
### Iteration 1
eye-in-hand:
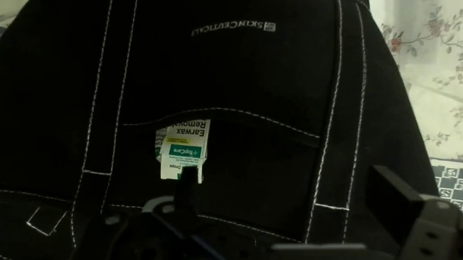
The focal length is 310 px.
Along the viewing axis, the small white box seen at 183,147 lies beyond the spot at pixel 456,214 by 200 mm.

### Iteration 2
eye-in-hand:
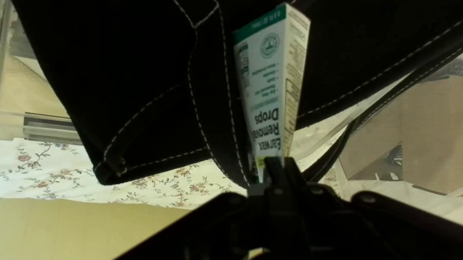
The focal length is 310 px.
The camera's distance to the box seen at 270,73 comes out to 164 mm.
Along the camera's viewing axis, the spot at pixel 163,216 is 1035 mm out.
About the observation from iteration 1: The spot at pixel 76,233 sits 275 mm from the camera.
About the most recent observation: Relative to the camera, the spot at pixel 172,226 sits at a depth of 103 mm.

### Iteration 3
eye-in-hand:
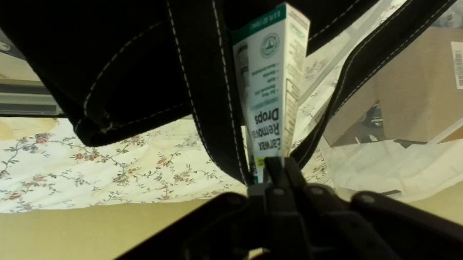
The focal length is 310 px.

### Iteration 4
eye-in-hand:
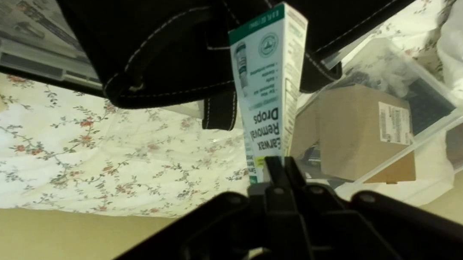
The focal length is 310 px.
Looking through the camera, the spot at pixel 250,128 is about 176 mm away.
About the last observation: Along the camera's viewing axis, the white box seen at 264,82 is 167 mm out.

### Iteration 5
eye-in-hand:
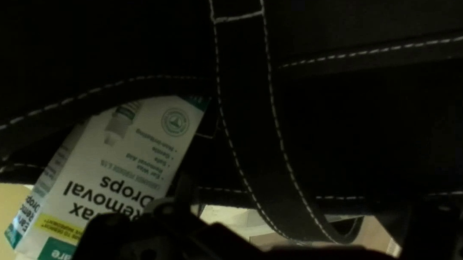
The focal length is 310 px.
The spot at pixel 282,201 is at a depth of 151 mm.
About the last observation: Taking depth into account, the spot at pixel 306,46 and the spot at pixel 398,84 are 55 mm apart.
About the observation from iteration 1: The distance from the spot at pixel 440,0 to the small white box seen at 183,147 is 381 mm.
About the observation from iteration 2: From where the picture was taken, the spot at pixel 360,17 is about 211 mm away.
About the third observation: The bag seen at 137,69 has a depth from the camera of 192 mm.
